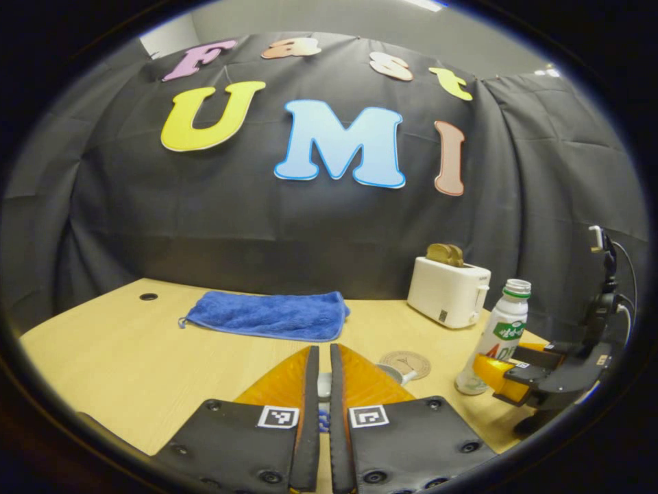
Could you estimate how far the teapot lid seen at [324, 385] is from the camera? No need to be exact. ~0.08 m
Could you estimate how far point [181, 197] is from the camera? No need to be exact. ~0.55 m
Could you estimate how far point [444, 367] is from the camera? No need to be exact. ~0.32 m
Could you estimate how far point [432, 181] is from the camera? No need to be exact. ~0.66 m
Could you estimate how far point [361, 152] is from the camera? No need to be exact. ~0.62 m
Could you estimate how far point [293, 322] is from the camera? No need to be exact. ~0.44 m
